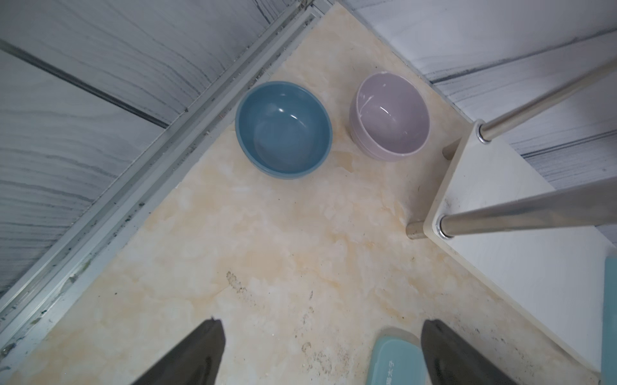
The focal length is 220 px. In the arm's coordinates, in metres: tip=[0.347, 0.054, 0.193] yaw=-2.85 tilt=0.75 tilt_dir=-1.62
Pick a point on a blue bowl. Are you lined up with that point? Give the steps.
Blue bowl: at (283, 127)
Going straight down, the gripper lands at: (272, 282)
Offset right in the picture ≈ 0.007 m
Offset up in the picture ≈ 0.190 m
Picture right, in the arm's axes = (cos(yaw), sin(yaw)) = (cos(-2.85), sin(-2.85)) = (-0.958, -0.287)
Picture up, in the arm's axes = (-sin(yaw), cos(yaw)) = (0.287, -0.958)
Move = offset right × picture right + offset up × picture up = 0.007 × (-0.958, -0.287) + 0.190 × (0.287, -0.958) = (0.048, -0.184) m
Target = tip + move = (0.347, 0.054) + (0.048, -0.184) = (0.395, -0.130) m
Length of the move = √(0.048² + (-0.184)²) = 0.190 m
Lined up (within 0.02 m)? 0.190 ≥ 0.02, so no
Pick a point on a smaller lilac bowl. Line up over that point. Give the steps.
Smaller lilac bowl: at (388, 111)
Going straight down, the gripper lands at: (272, 282)
Offset right in the picture ≈ 0.159 m
Offset up in the picture ≈ 0.226 m
Picture right, in the arm's axes = (cos(yaw), sin(yaw)) = (cos(-2.85), sin(-2.85)) = (-0.958, -0.287)
Picture up, in the arm's axes = (-sin(yaw), cos(yaw)) = (0.287, -0.958)
Move = offset right × picture right + offset up × picture up = 0.159 × (-0.958, -0.287) + 0.226 × (0.287, -0.958) = (-0.087, -0.262) m
Target = tip + move = (0.347, 0.054) + (-0.087, -0.262) = (0.260, -0.208) m
Length of the move = √((-0.087)² + (-0.262)²) = 0.276 m
Lined up already (within 0.02 m)? 0.276 ≥ 0.02, so no
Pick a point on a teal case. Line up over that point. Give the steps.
Teal case: at (397, 366)
Going straight down, the gripper lands at: (272, 282)
Offset right in the picture ≈ 0.166 m
Offset up in the picture ≈ -0.104 m
Picture right, in the arm's axes = (cos(yaw), sin(yaw)) = (cos(-2.85), sin(-2.85)) = (-0.958, -0.287)
Picture up, in the arm's axes = (-sin(yaw), cos(yaw)) = (0.287, -0.958)
Move = offset right × picture right + offset up × picture up = 0.166 × (-0.958, -0.287) + (-0.104) × (0.287, -0.958) = (-0.189, 0.052) m
Target = tip + move = (0.347, 0.054) + (-0.189, 0.052) = (0.158, 0.106) m
Length of the move = √((-0.189)² + 0.052²) = 0.196 m
Lined up already (within 0.02 m)? 0.196 ≥ 0.02, so no
